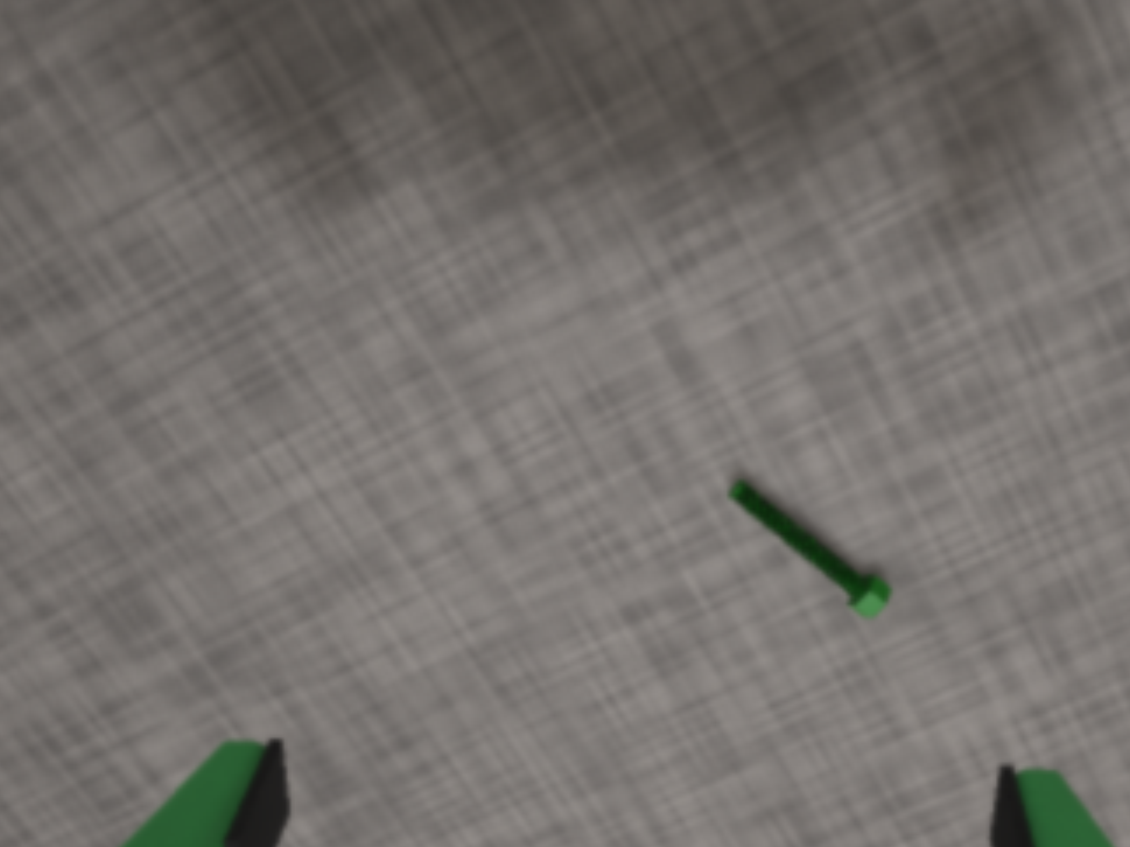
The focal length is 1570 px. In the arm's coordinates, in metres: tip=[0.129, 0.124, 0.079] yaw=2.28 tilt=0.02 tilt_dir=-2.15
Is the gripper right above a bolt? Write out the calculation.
Bolt: at (813, 551)
Going straight down, the gripper lands at: (675, 435)
Error right in the picture ≈ 0.023 m
Error up in the picture ≈ -0.017 m
Picture right, in the arm's axes = (cos(yaw), sin(yaw)) = (cos(2.28), sin(2.28)) = (-0.651, 0.759)
Picture up, in the arm's axes = (-sin(yaw), cos(yaw)) = (-0.759, -0.651)
Move = error right × picture right + error up × picture up = 0.023 × (-0.651, 0.759) + (-0.017) × (-0.759, -0.651) = (-0.002, 0.029) m
New position = tip + move = (0.129, 0.124) + (-0.002, 0.029) = (0.127, 0.153) m
Distance to move = √((-0.002)² + 0.029²) = 0.029 m
Lined up (within 0.02 m)? 0.029 ≥ 0.02, so no
